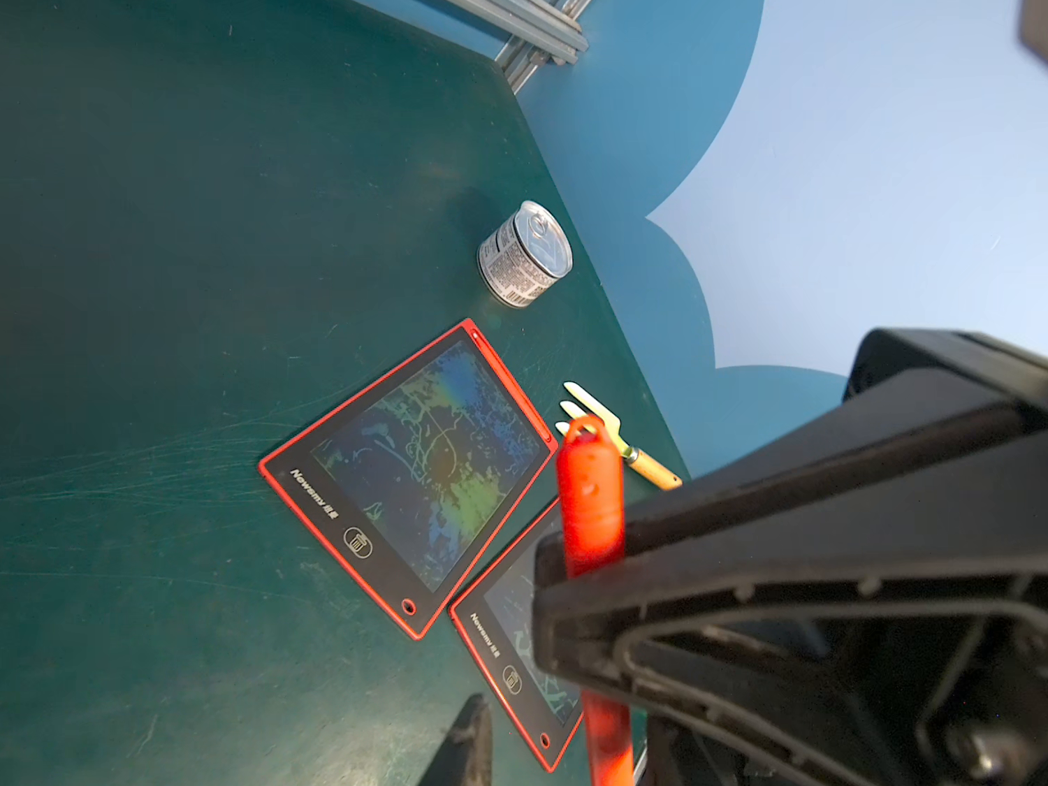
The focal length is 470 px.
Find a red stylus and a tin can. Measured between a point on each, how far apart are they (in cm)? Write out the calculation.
Red stylus: pixel (590, 460), depth ≈ 6.5 cm
Tin can: pixel (525, 256), depth ≈ 43.4 cm
Gap in the image plane ≈ 16.1 cm
Depth gap = 43.4 - 6.5 = 36.9 cm
Total distance = √(gap in the image plane² + depth gap²) = √(16.1² + 36.9²) = 40.3 cm
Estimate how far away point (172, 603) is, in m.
0.226
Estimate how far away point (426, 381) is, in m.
0.371
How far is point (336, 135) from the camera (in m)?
0.381
